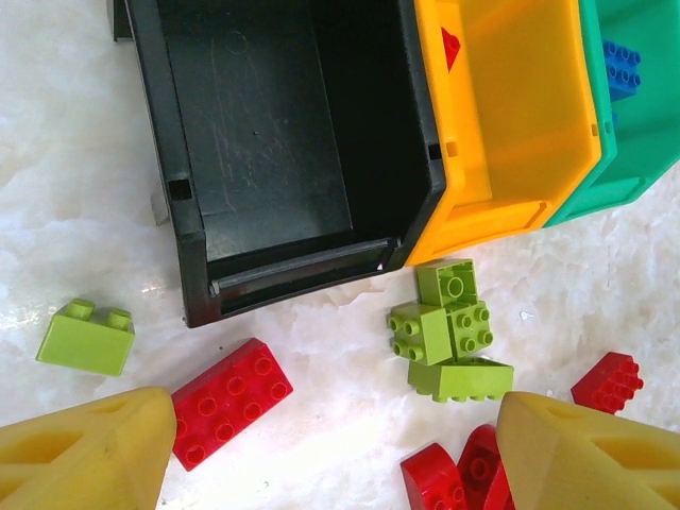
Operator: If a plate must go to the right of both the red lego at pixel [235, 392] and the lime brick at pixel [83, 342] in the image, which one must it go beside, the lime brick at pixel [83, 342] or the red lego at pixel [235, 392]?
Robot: The red lego
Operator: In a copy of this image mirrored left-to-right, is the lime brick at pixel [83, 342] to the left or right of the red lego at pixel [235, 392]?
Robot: Right
